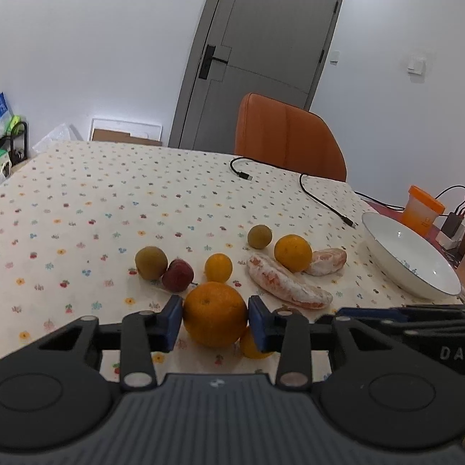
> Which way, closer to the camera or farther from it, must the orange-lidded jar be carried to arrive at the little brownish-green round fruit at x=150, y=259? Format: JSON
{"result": "closer"}
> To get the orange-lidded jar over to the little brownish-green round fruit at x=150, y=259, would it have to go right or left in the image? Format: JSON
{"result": "left"}
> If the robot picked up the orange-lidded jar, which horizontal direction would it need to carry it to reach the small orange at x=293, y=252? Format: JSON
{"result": "left"}
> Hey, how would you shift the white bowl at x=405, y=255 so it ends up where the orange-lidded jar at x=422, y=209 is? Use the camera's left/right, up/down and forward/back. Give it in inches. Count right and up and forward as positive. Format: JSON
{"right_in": 5.1, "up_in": 3.7, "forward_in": 3.1}
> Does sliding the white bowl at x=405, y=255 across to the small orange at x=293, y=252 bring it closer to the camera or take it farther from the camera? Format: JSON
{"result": "closer"}
